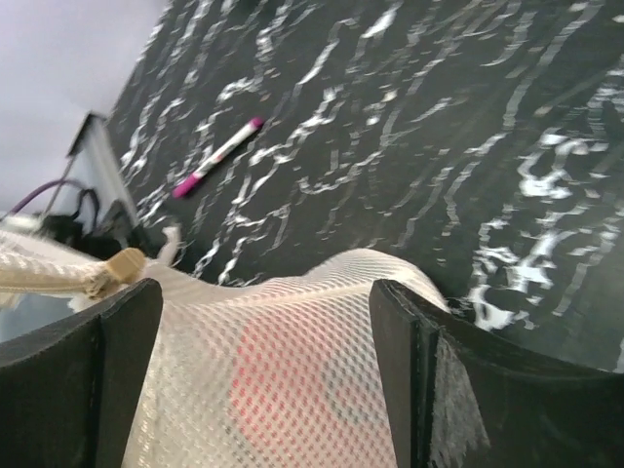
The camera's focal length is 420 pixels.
The spot at x=200, y=136 lies at roughly 49.3 cm from the camera.
When the spot at x=8, y=61 and the spot at x=489, y=137 are compared by camera distance, the farther is the spot at x=8, y=61.
From the camera, the spot at x=409, y=246 is more distant than the spot at x=90, y=335 by 21.4 cm.
In this image, the depth of the spot at x=534, y=341 is roughly 24.6 cm.
From where the picture was taken, the spot at x=90, y=332 is about 9.1 cm away.
